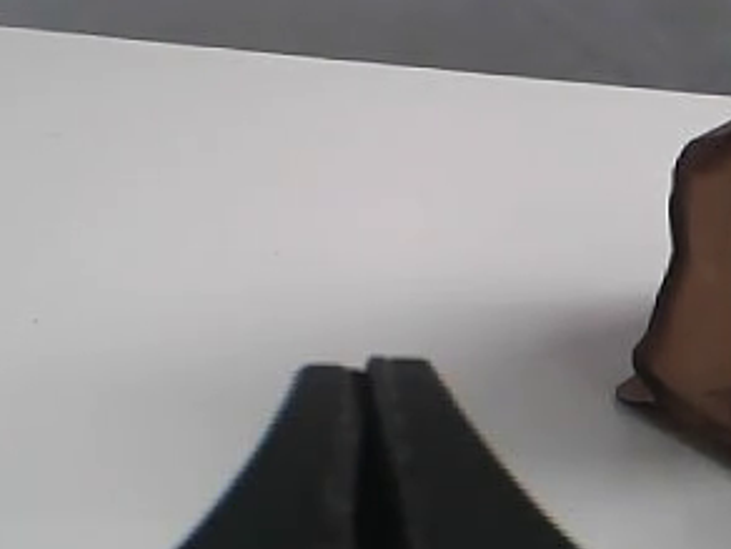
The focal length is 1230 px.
Input: The surface at (306, 189) is how far from the camera, in cm? Tell me briefly.
Output: 55 cm from the camera.
Input: How far is the surface at (108, 327) from me, looking through this camera, in cm? Tell me briefly.
Output: About 46 cm from the camera.
Input: how far past the surface at (53, 480) is the surface at (33, 191), depth-wise
Use cm. Tell me briefly.
Output: by 14 cm
Input: From the surface at (53, 480), how far is the surface at (108, 327), in cm? Tell me briefly.
Output: ~8 cm
Input: Depth to the surface at (209, 184), please. Use cm. Answer in a sentence.
Output: The camera is 55 cm from the surface at (209, 184).
Input: what is distance of the surface at (264, 224) to the camera
Use cm. Answer in a sentence.
Output: Its depth is about 52 cm.
